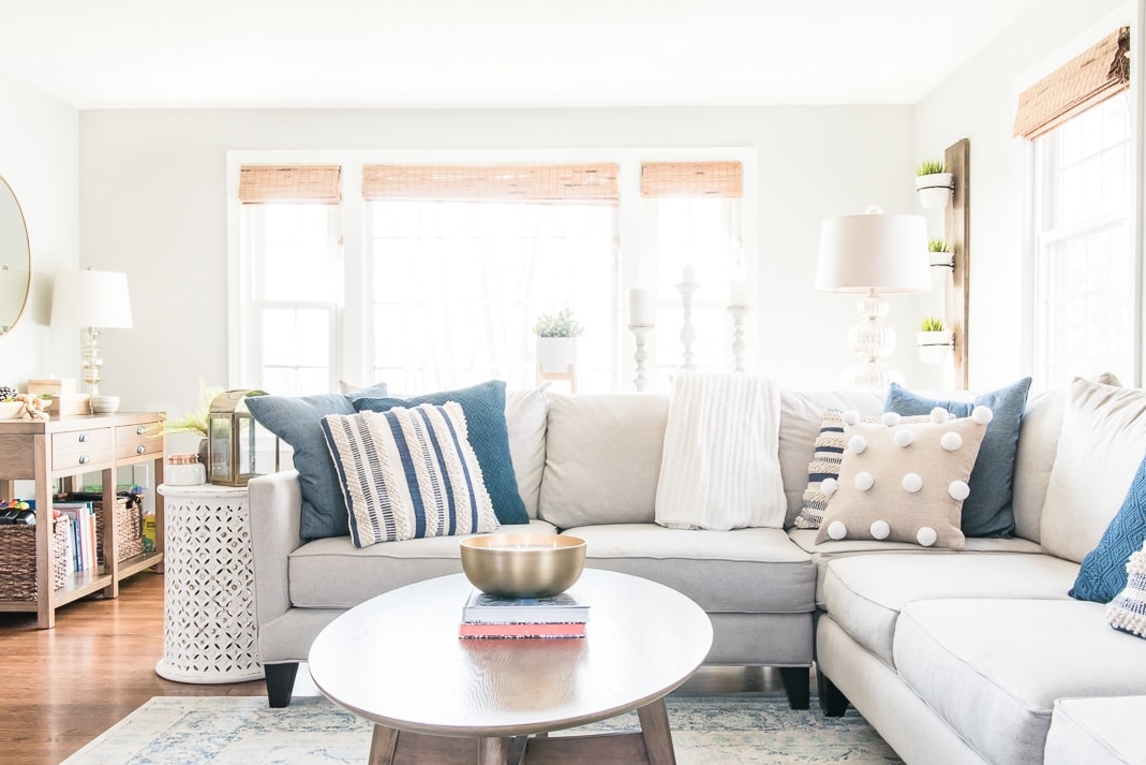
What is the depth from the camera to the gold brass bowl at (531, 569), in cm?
173.9
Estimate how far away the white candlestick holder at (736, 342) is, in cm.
354.7
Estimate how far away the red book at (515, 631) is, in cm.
163.5
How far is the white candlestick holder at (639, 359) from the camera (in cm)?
355.3
